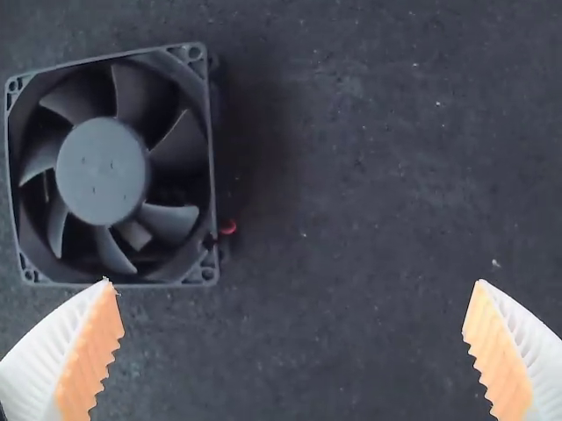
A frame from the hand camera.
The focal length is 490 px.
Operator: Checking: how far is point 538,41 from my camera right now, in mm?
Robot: About 186 mm.
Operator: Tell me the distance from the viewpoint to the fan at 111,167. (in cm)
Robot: About 16.9 cm.
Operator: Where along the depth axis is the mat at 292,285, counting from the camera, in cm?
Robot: About 21.2 cm.
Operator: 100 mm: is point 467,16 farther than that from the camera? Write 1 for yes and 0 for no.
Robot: 1
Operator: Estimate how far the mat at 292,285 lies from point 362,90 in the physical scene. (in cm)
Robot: About 9.0 cm.
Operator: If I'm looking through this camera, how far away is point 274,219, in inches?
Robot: About 8.1 in.
